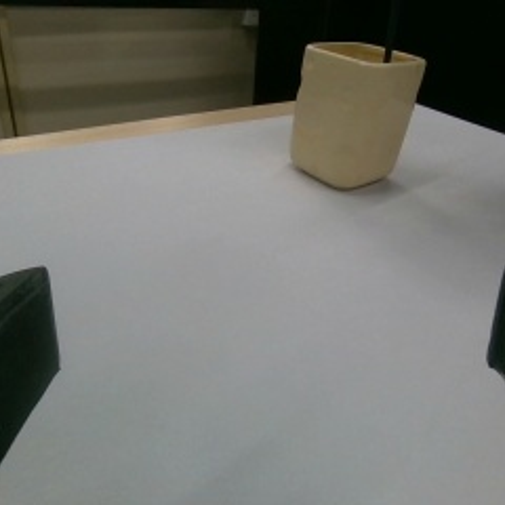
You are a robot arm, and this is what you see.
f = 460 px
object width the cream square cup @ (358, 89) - 99 millimeters
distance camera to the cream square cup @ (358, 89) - 358 millimeters
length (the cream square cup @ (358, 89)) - 141 millimeters
